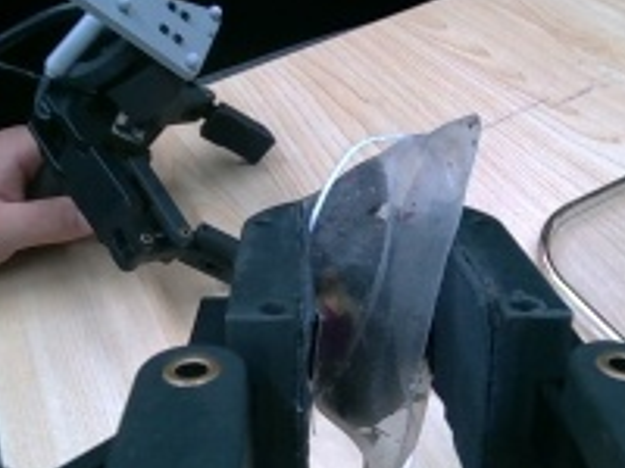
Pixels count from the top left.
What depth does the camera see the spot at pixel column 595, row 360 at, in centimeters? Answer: About 7.2 centimeters.
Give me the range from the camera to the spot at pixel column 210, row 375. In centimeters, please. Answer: About 7.0 centimeters.
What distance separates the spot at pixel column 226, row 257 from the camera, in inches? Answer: About 12.5 inches.
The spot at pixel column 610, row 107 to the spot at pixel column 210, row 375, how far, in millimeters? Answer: About 396 millimeters.
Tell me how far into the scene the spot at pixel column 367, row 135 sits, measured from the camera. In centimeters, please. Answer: About 41.6 centimeters.
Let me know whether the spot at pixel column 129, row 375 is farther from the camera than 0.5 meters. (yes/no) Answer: No.
